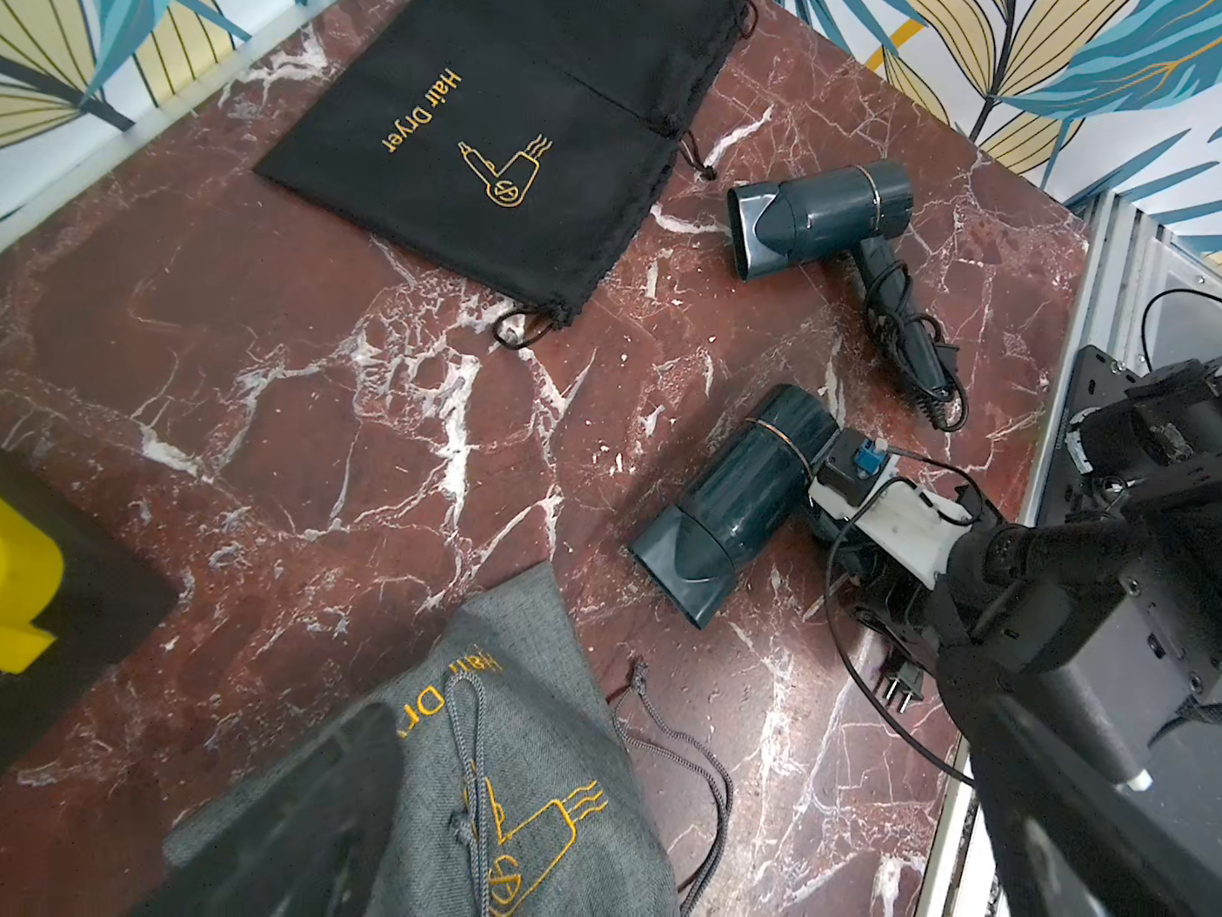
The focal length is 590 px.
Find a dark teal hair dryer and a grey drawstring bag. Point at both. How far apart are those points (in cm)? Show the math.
Dark teal hair dryer: at (736, 508), depth ≈ 37.4 cm
Grey drawstring bag: at (505, 776), depth ≈ 28.8 cm
Gap in the image plane ≈ 16.2 cm
Depth gap = 37.4 - 28.8 = 8.6 cm
Distance = √(gap in the image plane² + depth gap²) = √(16.2² + 8.6²) = 18.3 cm
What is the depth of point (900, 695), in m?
0.422
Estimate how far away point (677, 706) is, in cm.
38.3
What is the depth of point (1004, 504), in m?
0.499
